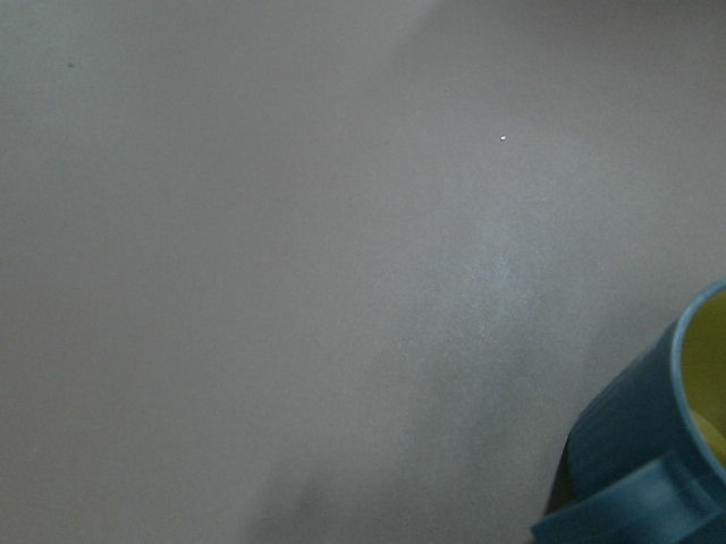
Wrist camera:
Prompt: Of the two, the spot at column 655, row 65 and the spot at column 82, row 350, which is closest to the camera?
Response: The spot at column 82, row 350

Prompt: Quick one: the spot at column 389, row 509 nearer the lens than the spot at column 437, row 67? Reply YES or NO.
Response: YES

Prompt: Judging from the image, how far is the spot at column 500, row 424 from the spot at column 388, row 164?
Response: 16.3 cm

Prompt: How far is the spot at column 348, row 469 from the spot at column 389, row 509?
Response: 2.3 cm

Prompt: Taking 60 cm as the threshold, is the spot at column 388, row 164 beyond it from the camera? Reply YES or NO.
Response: NO

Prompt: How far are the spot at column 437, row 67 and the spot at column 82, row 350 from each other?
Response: 28.4 cm

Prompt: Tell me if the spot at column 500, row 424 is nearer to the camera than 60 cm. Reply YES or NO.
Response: YES

